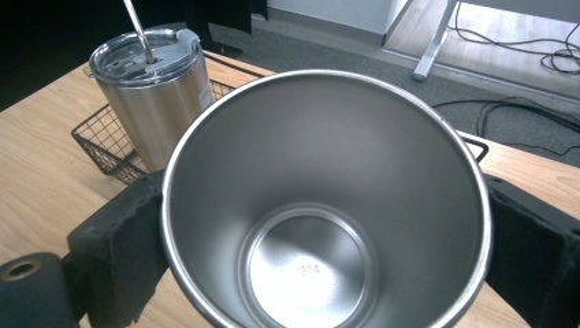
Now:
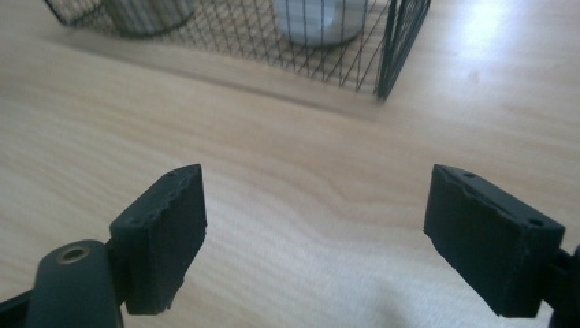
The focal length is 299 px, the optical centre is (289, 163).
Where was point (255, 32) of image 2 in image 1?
hidden
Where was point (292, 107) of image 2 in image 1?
out of view
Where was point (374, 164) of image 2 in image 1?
out of view
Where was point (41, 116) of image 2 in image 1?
hidden
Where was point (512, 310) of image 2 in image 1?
on the gripper
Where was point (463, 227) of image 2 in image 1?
on the gripper
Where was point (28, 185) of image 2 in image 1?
out of view
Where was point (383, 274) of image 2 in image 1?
out of view
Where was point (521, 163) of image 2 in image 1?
out of view
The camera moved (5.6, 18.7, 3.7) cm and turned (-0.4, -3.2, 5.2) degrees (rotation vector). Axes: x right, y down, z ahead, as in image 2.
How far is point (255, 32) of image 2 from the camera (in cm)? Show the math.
In image 1: hidden, so can't triangulate
Depth ≈ 29.1 cm
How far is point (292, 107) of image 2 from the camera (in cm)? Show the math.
In image 1: out of view, so can't triangulate
Depth ≈ 21.9 cm
